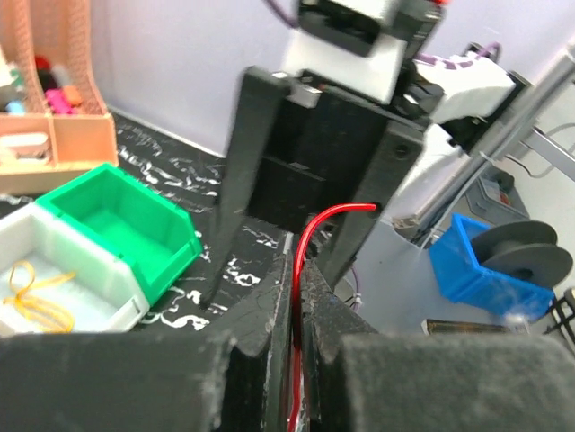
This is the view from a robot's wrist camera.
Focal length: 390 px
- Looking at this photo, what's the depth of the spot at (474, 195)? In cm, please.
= 299.5
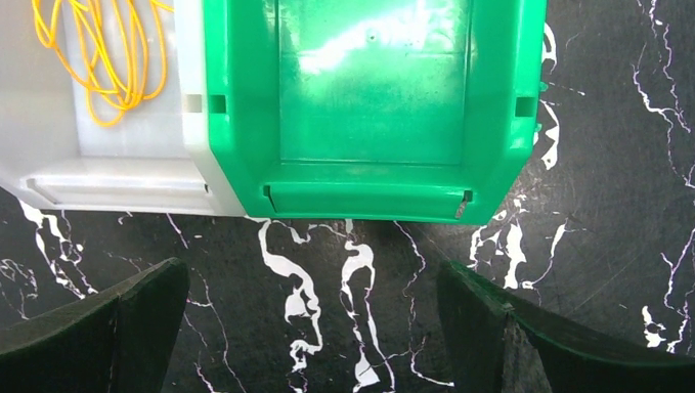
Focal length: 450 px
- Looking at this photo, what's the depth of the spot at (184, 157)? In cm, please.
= 25.1
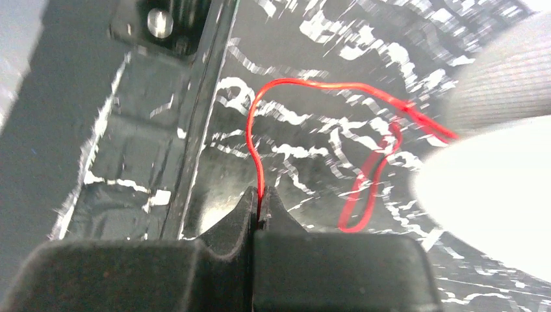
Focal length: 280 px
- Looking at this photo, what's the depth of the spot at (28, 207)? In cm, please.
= 18.6
